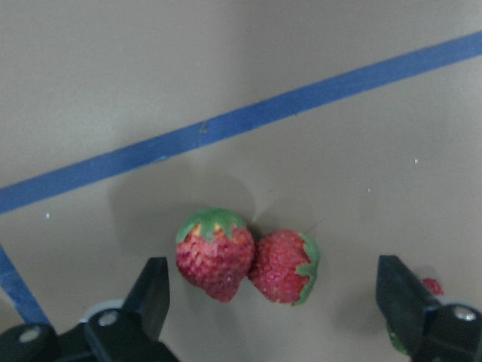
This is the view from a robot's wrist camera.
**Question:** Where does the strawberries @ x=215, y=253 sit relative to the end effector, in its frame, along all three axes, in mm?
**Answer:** left 23 millimetres, up 16 millimetres, back 23 millimetres

